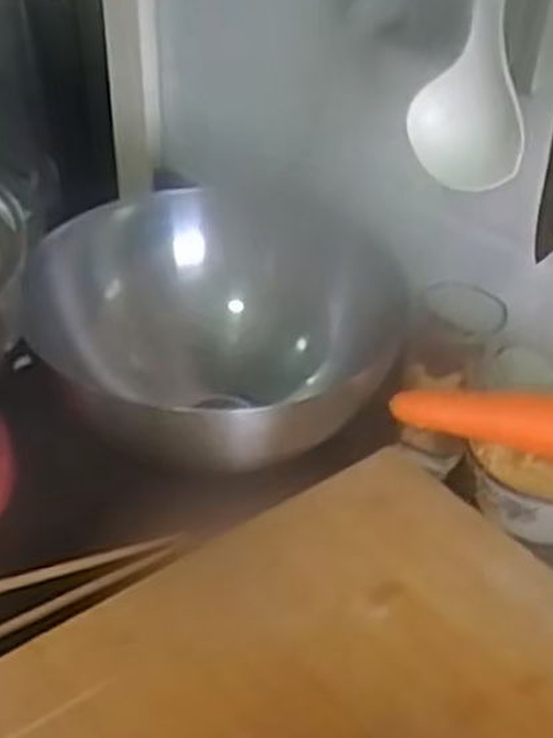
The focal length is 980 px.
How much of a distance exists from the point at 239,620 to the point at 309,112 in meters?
0.50

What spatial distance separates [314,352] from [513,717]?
30.2 cm

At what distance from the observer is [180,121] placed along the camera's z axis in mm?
981

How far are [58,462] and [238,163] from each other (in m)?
0.40

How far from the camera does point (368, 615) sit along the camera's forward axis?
0.60 m

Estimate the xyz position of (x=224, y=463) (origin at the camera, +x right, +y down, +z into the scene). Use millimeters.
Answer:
(-34, 63, 643)

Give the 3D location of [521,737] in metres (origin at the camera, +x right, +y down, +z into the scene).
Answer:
(0.141, 0.212, 0.535)

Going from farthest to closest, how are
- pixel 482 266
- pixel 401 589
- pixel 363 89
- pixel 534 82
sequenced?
pixel 363 89, pixel 482 266, pixel 534 82, pixel 401 589

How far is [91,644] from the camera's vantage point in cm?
58.3

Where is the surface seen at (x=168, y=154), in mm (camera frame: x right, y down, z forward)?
(-106, -209, 1021)

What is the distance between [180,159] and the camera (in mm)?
1014

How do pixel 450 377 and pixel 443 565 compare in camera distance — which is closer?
pixel 443 565

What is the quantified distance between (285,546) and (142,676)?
0.12m

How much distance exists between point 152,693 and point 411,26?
538 mm

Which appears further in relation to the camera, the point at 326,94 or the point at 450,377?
the point at 326,94

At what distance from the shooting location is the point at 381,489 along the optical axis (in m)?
0.68

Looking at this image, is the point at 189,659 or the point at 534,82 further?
the point at 534,82

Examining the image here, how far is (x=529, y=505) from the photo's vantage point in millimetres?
635

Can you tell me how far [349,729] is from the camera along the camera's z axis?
537mm

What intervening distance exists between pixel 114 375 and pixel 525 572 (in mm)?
323

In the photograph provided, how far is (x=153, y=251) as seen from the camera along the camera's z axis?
76.7 cm

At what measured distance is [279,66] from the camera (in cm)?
87.3

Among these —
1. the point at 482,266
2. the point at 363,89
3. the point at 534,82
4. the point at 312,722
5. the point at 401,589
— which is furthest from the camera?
the point at 363,89
